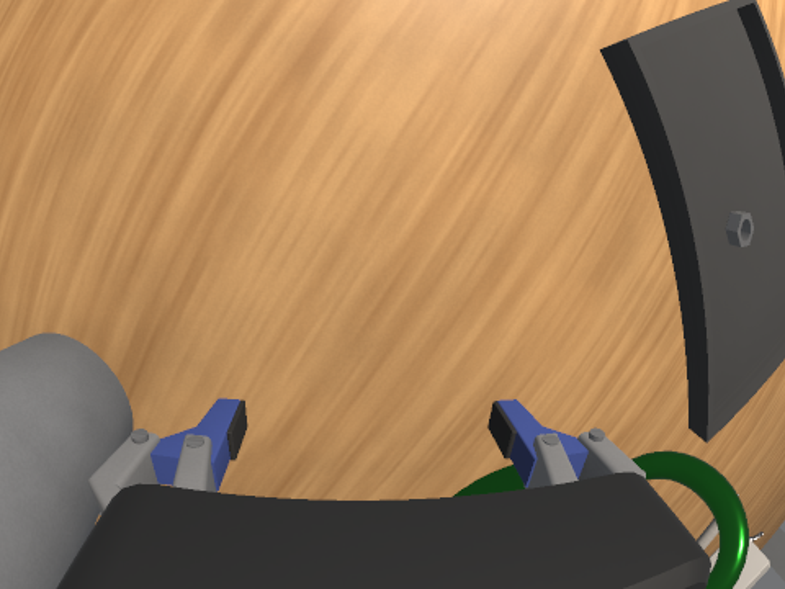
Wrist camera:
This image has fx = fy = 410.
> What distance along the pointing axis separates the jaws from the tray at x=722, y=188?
Measured along the approach axis, the fingertips are short of the tray by 0.9 centimetres.
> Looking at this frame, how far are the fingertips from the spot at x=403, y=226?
The spot at x=403, y=226 is located 5.5 centimetres from the end effector's fingertips.
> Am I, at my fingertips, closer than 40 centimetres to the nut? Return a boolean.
True
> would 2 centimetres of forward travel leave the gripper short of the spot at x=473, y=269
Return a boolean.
False
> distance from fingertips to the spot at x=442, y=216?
From the fingertips, the distance to the spot at x=442, y=216 comes to 6.0 centimetres.
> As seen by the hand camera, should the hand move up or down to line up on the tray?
Seen from the hand camera, aiming at the tray calls for a shift up.
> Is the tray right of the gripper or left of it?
The tray lies to the gripper's right.
